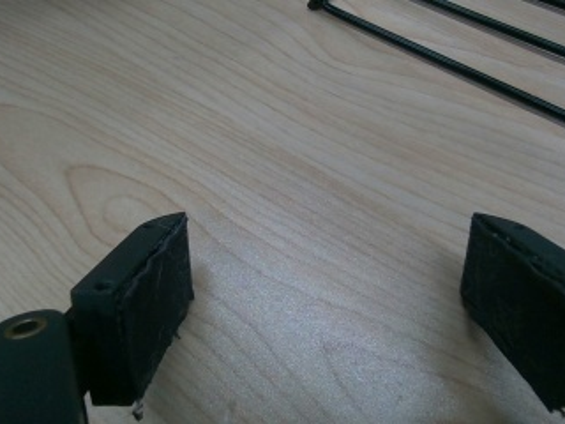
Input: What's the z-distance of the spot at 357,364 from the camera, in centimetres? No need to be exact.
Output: 10
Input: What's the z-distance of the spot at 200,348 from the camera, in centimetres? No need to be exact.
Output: 10
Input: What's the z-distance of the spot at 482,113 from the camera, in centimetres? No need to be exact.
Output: 13
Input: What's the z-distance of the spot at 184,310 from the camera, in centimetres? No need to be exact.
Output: 10
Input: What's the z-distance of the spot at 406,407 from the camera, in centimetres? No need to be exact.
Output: 9
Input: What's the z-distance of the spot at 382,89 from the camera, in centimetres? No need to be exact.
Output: 14
